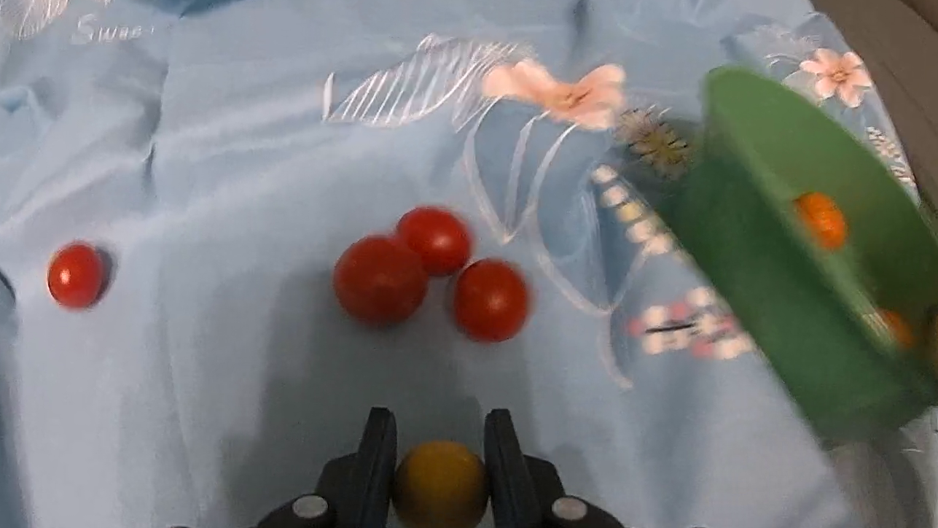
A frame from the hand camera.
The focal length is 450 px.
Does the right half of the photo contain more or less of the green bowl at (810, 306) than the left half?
More.
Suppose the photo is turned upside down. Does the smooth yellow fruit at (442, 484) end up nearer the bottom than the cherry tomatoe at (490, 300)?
No.
